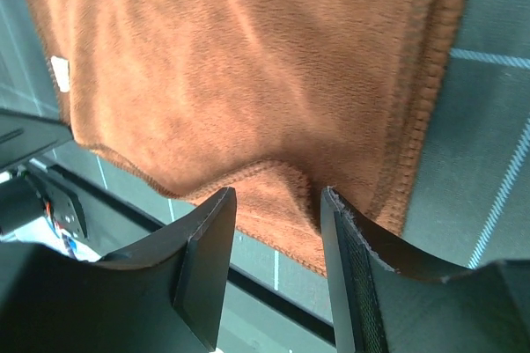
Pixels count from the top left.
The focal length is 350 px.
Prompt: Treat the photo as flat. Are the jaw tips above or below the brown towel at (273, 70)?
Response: below

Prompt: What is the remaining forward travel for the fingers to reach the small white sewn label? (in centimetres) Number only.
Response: 14.4

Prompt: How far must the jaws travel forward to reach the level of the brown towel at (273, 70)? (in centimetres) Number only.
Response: 4.6

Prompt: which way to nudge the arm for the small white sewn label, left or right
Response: left

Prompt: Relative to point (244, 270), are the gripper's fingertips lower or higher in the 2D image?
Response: higher

